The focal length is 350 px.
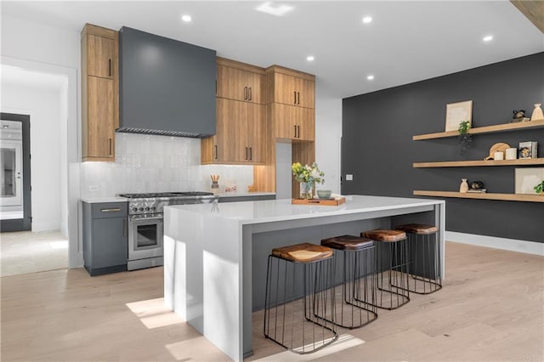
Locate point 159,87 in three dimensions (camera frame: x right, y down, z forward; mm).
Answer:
(-1420, -1174, 4449)

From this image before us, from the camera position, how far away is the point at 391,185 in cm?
695

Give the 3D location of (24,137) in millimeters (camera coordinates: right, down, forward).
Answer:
(-4771, -843, 6793)

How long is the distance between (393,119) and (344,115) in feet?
4.24

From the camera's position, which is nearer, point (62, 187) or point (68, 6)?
point (68, 6)

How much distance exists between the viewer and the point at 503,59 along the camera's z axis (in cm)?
523

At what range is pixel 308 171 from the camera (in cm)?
314

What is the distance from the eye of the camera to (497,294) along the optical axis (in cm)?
332

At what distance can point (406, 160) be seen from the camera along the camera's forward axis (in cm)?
669

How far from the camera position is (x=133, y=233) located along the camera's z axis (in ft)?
13.6

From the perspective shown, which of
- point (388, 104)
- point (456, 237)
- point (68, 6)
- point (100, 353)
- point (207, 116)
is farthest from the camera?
point (388, 104)

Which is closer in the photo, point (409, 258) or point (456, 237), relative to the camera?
point (409, 258)

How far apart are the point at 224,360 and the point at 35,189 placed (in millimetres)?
6418

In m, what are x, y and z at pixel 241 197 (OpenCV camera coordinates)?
(-0.44, 0.24, 5.18)

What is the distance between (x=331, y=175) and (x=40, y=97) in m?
6.52

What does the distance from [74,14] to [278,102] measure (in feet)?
9.59

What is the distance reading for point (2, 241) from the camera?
581cm

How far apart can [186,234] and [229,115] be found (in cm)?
300

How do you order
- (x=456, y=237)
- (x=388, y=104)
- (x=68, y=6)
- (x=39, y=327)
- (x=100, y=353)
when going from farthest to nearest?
(x=388, y=104)
(x=456, y=237)
(x=68, y=6)
(x=39, y=327)
(x=100, y=353)

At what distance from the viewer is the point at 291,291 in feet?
10.3

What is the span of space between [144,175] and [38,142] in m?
3.47

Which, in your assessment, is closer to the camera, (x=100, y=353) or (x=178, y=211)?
(x=100, y=353)

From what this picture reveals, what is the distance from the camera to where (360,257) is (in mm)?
3686
